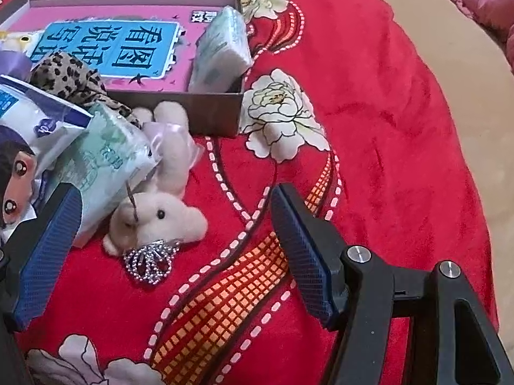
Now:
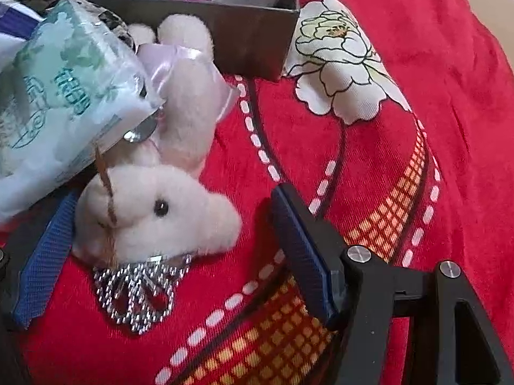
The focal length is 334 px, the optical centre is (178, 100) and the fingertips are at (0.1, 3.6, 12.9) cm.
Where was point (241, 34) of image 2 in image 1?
[207, 111]
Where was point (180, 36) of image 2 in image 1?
[167, 116]
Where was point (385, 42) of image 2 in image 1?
[324, 98]
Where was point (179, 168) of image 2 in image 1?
[170, 193]
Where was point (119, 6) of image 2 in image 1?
[127, 96]
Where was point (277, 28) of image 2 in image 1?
[229, 106]
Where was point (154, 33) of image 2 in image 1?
[151, 113]
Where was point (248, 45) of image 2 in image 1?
[212, 117]
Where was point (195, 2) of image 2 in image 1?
[176, 92]
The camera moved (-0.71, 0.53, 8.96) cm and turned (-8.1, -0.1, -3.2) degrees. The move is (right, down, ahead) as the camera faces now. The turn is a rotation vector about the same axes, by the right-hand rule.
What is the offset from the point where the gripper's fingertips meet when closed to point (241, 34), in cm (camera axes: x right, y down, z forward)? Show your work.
Match in image 1: (207, 111)
Lens distortion: small
Corrected for the turn = (207, 111) rotated by (8.1, 0.1, 3.2) degrees = (208, 65)
Shift in x = 208 - 241 = -33 px
Pixels from centre = 208 - 178 = 30 px
Depth = (focal length · move right - pixels from centre · move ahead) / shift = (334 · (-0.71) - 30 · 8.96) / (-33) = (-237.14 - 268.8) / (-33) = -505.94 / (-33) = 15.3 cm
Right of the camera = (x - centre x) · depth / focal length = (241 - 178) · 15.3 / 334 = 2.9 cm
Down from the camera = (y - centre y) · depth / focal length = (34 - 100) · 15.3 / 334 = -3.0 cm
Offset = (right, down, depth) - fingertips = (2.9, -3.0, 15.3) - (0.1, 3.6, 12.9) = (2.8, -6.6, 2.4) cm
Between the fingers? no
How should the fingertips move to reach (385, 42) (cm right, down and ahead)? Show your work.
Match in image 1: (324, 98)
Lens distortion: too large to triangulate
Depth by eye ≈ 19.6 cm
Right of the camera ≈ 14.3 cm
Down from the camera ≈ -4.0 cm
Offset = (right, down, depth) - fingertips = (14.3, -4.0, 19.6) - (0.1, 3.6, 12.9) = (14.2, -7.6, 6.7) cm
Between the fingers? no
